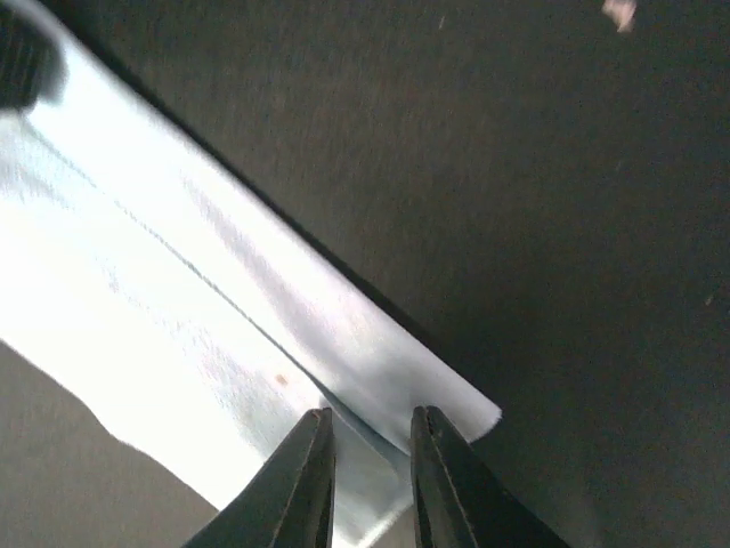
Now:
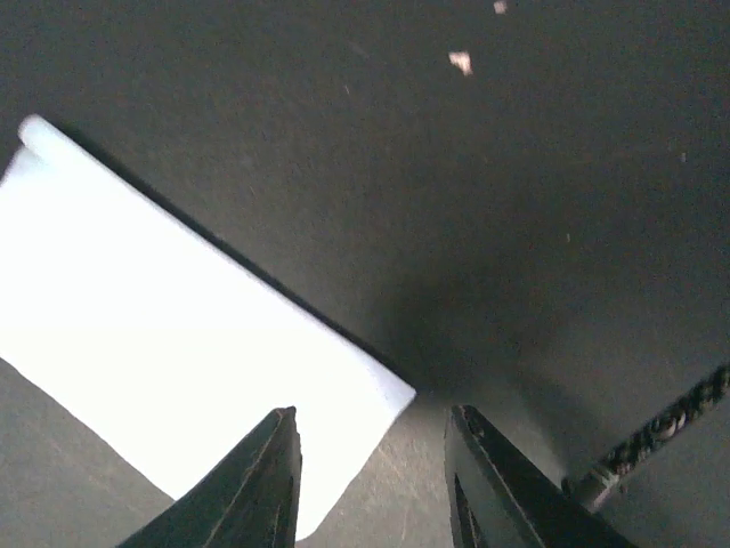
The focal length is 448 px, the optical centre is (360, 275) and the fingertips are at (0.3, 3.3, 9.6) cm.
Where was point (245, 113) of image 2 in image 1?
[288, 30]
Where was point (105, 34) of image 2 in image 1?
out of view
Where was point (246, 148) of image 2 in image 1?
[281, 83]
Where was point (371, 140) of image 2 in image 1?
[460, 105]
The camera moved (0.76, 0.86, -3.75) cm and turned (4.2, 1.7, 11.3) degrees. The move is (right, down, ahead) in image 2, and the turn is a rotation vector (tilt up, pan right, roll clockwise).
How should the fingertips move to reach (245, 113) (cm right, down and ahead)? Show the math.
Match in image 1: (288, 30)
Lens distortion: small
Without the rotation = (288, 30) rotated by (-4.2, -1.7, -11.3) degrees = (235, 89)
Parallax in y = 89 - 113 = -24 px
Pixels from centre = 89 - 275 = -186 px
Depth = (focal length * move down - pixels from centre * move ahead) / parallax = (448 * 0.86 - (-186) * (-3.75)) / (-24) = (385.28 - 697.5) / (-24) = -312.22 / (-24) = 13.0 cm
Right of the camera = (x - centre x) * depth / focal length = (245 - 360) * 13.0 / 448 = -3.3 cm
Down from the camera = (y - centre y) * depth / focal length = (113 - 275) * 13.0 / 448 = -4.7 cm
Offset = (right, down, depth) - fingertips = (-3.3, -4.7, 13.0) - (0.3, 3.3, 9.6) = (-3.6, -8.0, 3.4) cm
Would closing now pinch that exact spot? no
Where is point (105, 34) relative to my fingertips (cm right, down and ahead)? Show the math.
Match in image 1: out of view, so can't triangulate
Depth by eye ~ 13.0 cm
Right of the camera = (x - centre x) * depth / focal length = (105 - 360) * 13.0 / 448 = -7.4 cm
Down from the camera = (y - centre y) * depth / focal length = (34 - 275) * 13.0 / 448 = -7.0 cm
Offset = (right, down, depth) - fingertips = (-7.4, -7.0, 13.0) - (0.3, 3.3, 9.6) = (-7.7, -10.3, 3.4) cm
Would closing now pinch that exact spot? no
